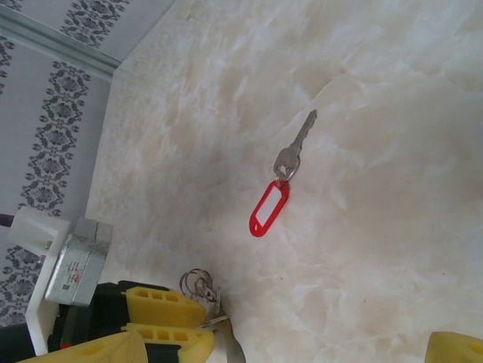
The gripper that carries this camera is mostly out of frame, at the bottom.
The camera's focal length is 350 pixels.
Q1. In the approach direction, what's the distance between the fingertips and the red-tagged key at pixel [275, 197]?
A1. 17 centimeters.

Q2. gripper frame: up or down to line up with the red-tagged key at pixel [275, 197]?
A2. Down.

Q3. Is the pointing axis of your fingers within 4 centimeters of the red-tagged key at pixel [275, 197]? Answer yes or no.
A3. Yes.

